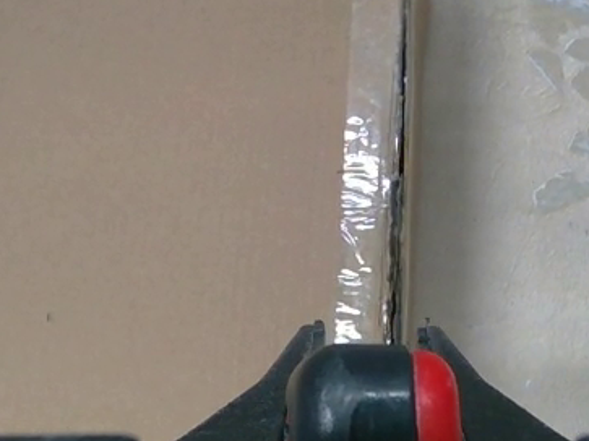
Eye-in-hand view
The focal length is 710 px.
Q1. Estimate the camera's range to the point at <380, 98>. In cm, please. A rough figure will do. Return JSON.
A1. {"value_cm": 23}

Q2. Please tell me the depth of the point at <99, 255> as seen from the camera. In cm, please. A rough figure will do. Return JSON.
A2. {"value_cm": 25}

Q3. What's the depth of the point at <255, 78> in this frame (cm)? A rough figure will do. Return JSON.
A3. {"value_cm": 25}

